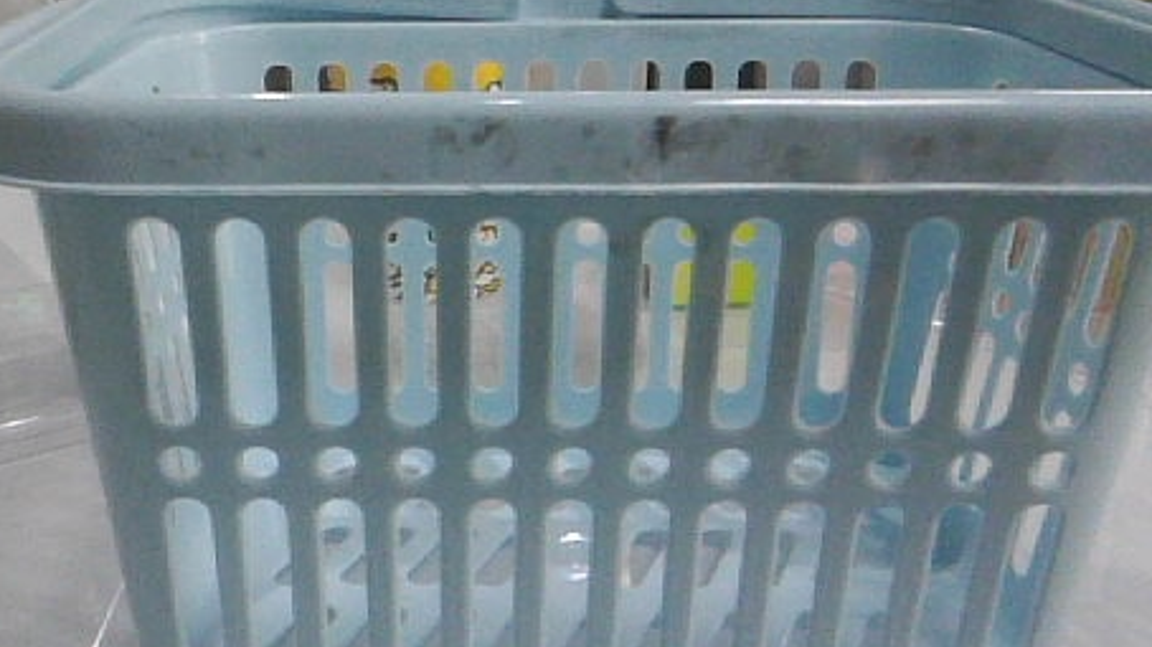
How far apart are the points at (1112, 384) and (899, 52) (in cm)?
19.1
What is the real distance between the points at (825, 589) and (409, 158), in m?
0.158
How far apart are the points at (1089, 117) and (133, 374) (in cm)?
21.3
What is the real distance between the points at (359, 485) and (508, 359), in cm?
5.0
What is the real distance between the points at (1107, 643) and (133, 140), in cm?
32.5
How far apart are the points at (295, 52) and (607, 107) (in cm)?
23.6
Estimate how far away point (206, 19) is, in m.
0.448
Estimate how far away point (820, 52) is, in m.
0.449
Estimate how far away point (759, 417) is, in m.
0.294
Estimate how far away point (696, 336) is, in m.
0.284
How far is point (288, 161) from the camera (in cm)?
24.9
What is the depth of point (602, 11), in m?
0.453
